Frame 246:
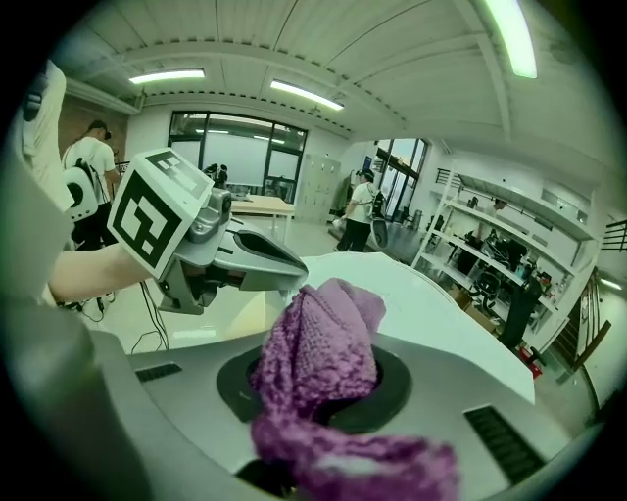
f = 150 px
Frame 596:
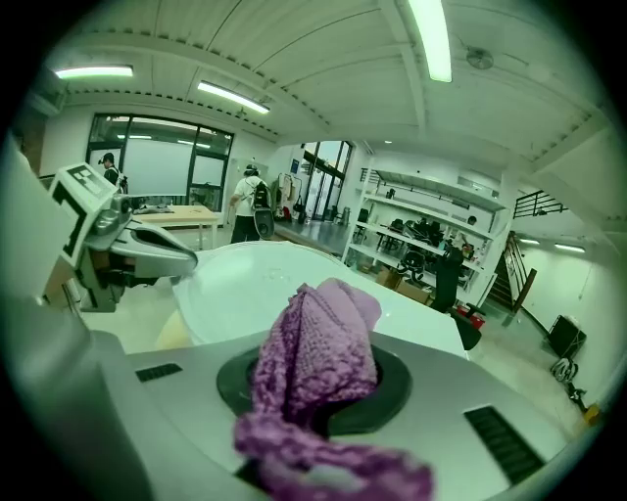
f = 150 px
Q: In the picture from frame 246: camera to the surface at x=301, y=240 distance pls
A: The surface at x=301, y=240 appears at a camera distance of 3.05 meters.
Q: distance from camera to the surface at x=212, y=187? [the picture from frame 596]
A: The depth of the surface at x=212, y=187 is 3.24 meters.
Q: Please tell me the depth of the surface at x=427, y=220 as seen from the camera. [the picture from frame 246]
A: The distance between the lens and the surface at x=427, y=220 is 7.10 meters.
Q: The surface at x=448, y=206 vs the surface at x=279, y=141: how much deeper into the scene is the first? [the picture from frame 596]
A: The surface at x=448, y=206 sits deeper in the scene than the surface at x=279, y=141, by 1.54 meters.
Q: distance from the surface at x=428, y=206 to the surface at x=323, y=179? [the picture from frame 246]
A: Going straight from the surface at x=428, y=206 to the surface at x=323, y=179 covers 6.60 meters.
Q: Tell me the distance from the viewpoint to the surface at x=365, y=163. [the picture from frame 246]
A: The surface at x=365, y=163 sits 4.24 meters from the camera.
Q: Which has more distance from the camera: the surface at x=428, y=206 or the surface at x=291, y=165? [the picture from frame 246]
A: Between the surface at x=291, y=165 and the surface at x=428, y=206, the object deeper in the scene is the surface at x=428, y=206.
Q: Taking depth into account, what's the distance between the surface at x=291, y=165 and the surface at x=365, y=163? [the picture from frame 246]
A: The distance of the surface at x=291, y=165 from the surface at x=365, y=163 is about 2.36 meters.
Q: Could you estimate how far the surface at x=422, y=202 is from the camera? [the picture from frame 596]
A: From the lens, the surface at x=422, y=202 is about 5.95 meters away.
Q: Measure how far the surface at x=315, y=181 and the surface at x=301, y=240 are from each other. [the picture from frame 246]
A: The Euclidean distance from the surface at x=315, y=181 to the surface at x=301, y=240 measures 1.66 meters.
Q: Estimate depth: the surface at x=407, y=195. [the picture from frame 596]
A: The surface at x=407, y=195 is at a depth of 6.33 meters.
